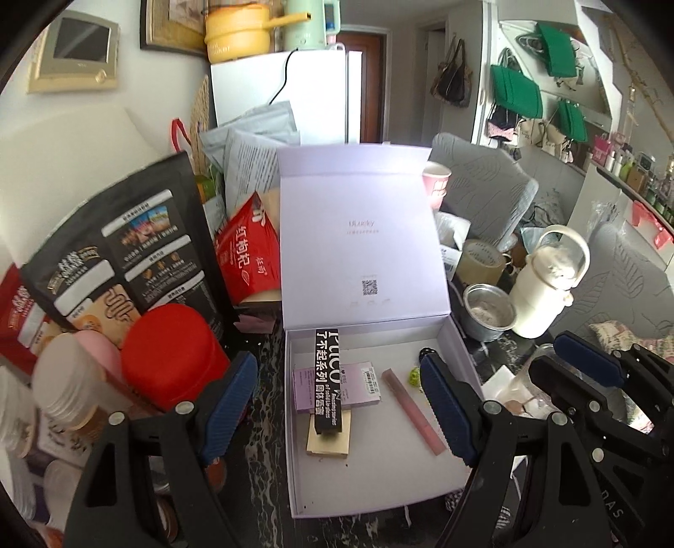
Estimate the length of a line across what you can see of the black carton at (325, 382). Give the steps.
True size ≈ 2.6 cm
Endpoints: (314, 383), (341, 382)
Size in pixels = √((341 - 314)² + (383 - 382)²) = 27 px
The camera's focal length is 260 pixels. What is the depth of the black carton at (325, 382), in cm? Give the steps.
Distance = focal length × true size / size in pixels = 260 × 2.6 / 27 = 25.0 cm
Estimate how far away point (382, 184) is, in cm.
36.1
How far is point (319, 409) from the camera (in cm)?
22.3
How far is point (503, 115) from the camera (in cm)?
123.2
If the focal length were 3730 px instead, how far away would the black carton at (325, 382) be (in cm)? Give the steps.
Distance = focal length × true size / size in pixels = 3730 × 2.6 / 27 = 359.2 cm
